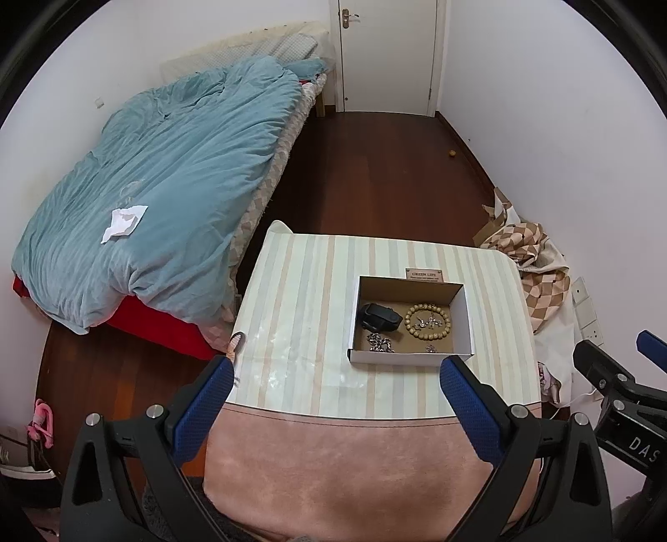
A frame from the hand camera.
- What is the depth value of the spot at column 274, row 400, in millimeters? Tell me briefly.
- The spot at column 274, row 400 sits about 362 mm away.
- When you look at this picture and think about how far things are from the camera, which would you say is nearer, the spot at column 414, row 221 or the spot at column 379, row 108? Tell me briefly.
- It's the spot at column 414, row 221.
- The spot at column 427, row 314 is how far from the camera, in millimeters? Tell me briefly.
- Around 428 mm.
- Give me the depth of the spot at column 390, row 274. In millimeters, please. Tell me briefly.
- Roughly 478 mm.
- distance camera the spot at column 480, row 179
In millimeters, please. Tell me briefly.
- 1351 mm from the camera.
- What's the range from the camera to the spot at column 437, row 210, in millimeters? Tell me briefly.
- Maybe 1212 mm.
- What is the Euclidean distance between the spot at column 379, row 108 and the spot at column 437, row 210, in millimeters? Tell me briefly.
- Roughly 1443 mm in a straight line.
